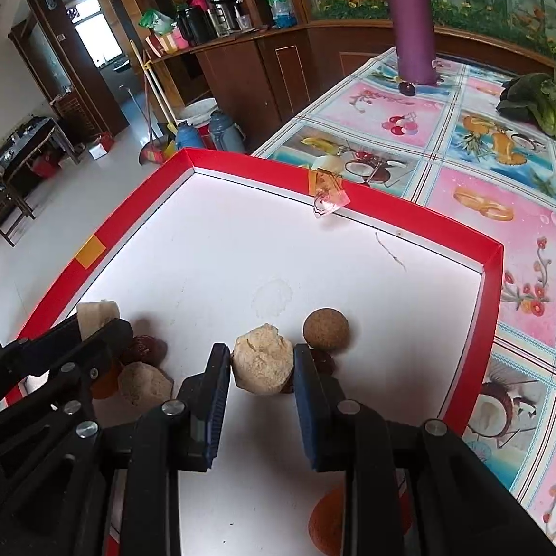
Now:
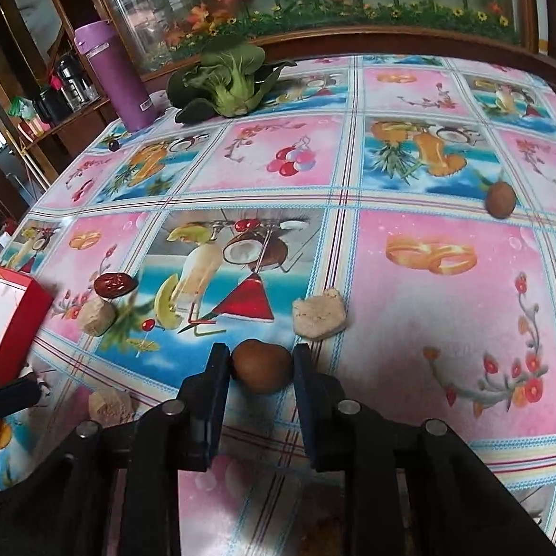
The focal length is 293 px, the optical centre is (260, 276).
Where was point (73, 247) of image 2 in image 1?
[469, 207]
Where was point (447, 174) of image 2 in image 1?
out of view
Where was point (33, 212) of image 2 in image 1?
[310, 120]
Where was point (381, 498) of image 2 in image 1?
on the gripper
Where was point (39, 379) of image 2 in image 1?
[511, 393]
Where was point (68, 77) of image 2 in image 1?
[216, 1]
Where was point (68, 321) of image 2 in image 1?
[530, 316]
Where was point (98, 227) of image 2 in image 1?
[496, 197]
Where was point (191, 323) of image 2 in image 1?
out of view
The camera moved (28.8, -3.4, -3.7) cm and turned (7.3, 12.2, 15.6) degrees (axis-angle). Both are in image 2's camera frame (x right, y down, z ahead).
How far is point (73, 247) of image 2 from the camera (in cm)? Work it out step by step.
Same point in image 1: (469, 207)
Lens distortion: too large to triangulate
Estimated depth ≈ 24.8 cm
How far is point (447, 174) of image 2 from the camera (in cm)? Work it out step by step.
Same point in image 1: out of view, so can't triangulate
Estimated depth ≈ 17.2 cm
